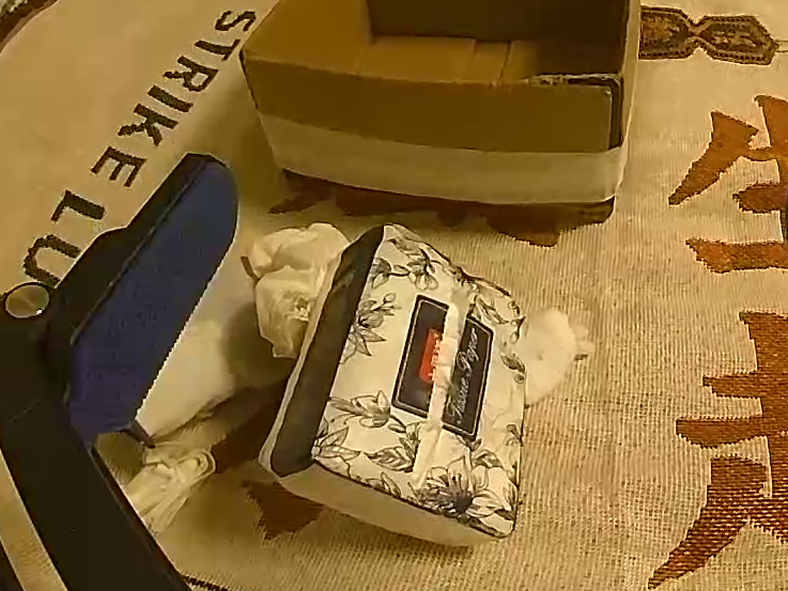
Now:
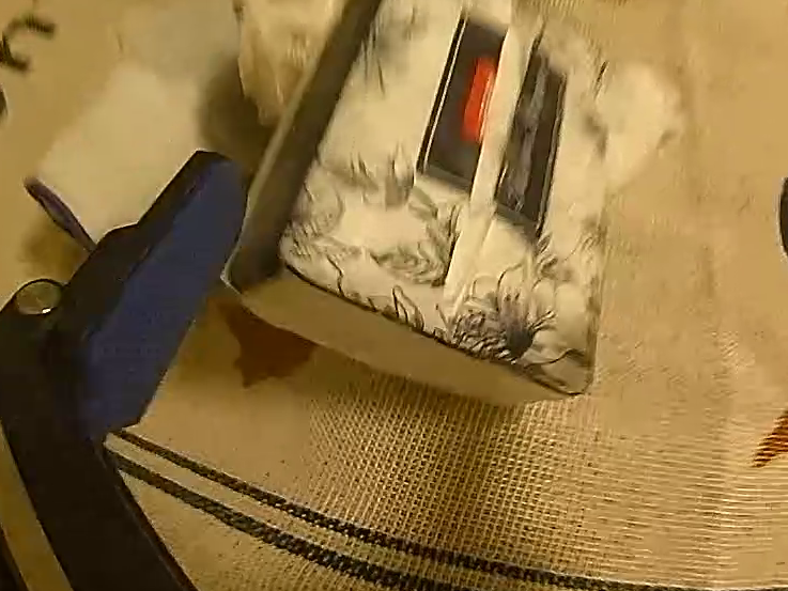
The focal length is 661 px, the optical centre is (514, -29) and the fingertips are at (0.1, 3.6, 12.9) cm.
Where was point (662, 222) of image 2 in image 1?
[576, 420]
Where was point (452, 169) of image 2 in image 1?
[413, 404]
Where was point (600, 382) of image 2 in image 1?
[525, 531]
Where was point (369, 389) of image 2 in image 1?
[361, 539]
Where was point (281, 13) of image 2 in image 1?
[286, 283]
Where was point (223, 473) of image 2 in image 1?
out of view
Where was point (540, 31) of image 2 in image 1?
[473, 302]
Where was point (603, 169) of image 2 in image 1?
[521, 392]
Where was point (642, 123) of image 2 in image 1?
[557, 351]
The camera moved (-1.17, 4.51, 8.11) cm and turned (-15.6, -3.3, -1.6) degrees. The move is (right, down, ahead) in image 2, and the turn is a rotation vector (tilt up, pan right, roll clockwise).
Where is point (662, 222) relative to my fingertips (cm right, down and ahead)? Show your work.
In image 1: (576, 420)
Lens distortion: large, but it mostly cancels out here
Corrected for the turn = (576, 420) rotated by (15.6, 3.3, 1.6) degrees = (596, 197)
Parallax in x = 596 - 662 = -66 px
Pixels from centre = 596 - 514 = 82 px
Depth = (focal length · move right - pixels from centre · move ahead) / parallax = (661 · (-1.17) - 82 · 8.11) / (-66) = (-773.37 - 665.02) / (-66) = -1438.39 / (-66) = 21.8 cm
Right of the camera ≈ 5.2 cm
Down from the camera ≈ 8.9 cm
Offset = (right, down, depth) - fingertips = (5.2, 8.9, 21.8) - (0.1, 3.6, 12.9) = (5.1, 5.3, 8.9) cm
If I closed now, would that point be between the fingertips? no
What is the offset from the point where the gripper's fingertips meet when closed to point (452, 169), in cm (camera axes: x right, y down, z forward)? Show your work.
In image 1: (413, 404)
Lens distortion: too large to triangulate
Depth by eye ≈ 13.7 cm
Right of the camera = (x - centre x) · depth / focal length = (452 - 514) · 13.7 / 661 = -1.3 cm
Down from the camera = (y - centre y) · depth / focal length = (169 - (-29)) · 13.7 / 661 = 4.1 cm
Offset = (right, down, depth) - fingertips = (-1.3, 4.1, 13.7) - (0.1, 3.6, 12.9) = (-1.4, 0.5, 0.8) cm
If I closed now, would that point be between the fingertips? maybe
